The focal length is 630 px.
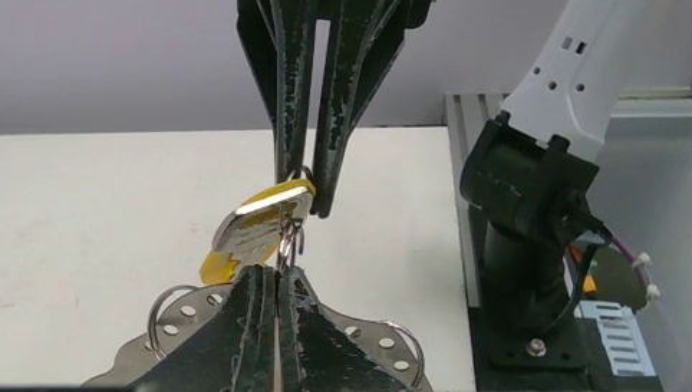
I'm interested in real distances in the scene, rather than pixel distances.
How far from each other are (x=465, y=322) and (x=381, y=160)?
9.52 inches

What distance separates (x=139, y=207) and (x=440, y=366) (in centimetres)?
36.1

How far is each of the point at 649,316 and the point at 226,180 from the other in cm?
42.7

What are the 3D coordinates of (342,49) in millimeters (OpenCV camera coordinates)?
(-1, -36, 156)

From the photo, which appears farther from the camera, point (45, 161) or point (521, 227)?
point (45, 161)

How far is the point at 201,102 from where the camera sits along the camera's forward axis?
2.639 ft

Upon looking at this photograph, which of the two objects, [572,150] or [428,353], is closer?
[572,150]

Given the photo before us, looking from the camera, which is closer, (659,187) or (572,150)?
(572,150)

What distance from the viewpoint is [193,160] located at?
723 mm

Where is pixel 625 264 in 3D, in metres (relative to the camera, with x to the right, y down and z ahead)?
(0.240, 0.060, 0.562)

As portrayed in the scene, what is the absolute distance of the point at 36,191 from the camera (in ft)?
2.27

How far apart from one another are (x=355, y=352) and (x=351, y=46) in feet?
0.29

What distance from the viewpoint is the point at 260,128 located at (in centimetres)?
82.3

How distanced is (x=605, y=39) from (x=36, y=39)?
65.9cm

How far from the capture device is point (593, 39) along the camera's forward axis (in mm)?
434

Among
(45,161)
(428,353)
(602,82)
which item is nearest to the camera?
(602,82)

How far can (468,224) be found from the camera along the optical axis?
607mm

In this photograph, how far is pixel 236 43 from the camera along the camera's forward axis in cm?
75.3

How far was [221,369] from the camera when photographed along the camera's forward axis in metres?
0.08

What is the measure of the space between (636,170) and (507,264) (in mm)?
249

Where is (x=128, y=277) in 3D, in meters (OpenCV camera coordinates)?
(-0.207, 0.078, 0.573)

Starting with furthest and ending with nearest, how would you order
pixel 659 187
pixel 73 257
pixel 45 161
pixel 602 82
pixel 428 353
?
pixel 45 161, pixel 659 187, pixel 73 257, pixel 428 353, pixel 602 82

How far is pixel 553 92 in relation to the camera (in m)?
0.45
